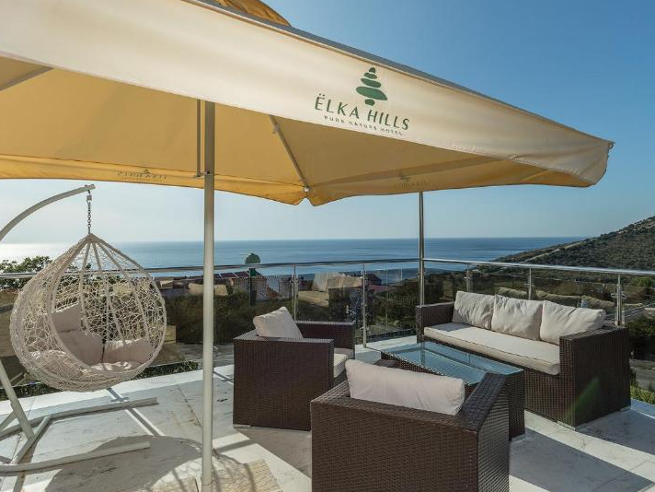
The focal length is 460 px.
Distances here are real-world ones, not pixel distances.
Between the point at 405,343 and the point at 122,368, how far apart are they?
11.4 feet

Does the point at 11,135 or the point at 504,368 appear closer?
the point at 11,135

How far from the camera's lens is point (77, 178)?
140 inches

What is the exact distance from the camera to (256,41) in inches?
46.9

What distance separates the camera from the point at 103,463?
9.96 ft

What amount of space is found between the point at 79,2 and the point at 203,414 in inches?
71.6

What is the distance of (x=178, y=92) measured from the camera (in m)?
1.08

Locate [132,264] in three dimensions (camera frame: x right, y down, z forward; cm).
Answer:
(-146, 14, 368)

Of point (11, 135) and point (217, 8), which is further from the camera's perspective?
point (11, 135)

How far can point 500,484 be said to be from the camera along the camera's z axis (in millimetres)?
2126

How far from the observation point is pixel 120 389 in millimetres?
4481

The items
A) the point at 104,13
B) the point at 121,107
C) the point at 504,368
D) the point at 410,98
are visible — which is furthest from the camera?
the point at 504,368

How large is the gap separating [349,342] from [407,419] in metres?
2.26

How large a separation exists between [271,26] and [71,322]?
350 centimetres

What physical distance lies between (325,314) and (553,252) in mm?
5774

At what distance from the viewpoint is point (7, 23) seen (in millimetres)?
908

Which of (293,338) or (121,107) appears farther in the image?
(293,338)

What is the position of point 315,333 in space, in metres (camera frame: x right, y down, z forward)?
(-0.09, 0.77, 4.12)

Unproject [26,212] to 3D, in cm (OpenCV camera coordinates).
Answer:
(-208, -24, 344)

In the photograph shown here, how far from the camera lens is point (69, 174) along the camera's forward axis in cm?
348

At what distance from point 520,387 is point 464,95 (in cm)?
234

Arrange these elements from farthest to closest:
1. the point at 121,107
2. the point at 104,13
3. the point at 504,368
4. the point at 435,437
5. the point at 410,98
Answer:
the point at 504,368 → the point at 121,107 → the point at 435,437 → the point at 410,98 → the point at 104,13

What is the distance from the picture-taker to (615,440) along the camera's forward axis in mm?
2975
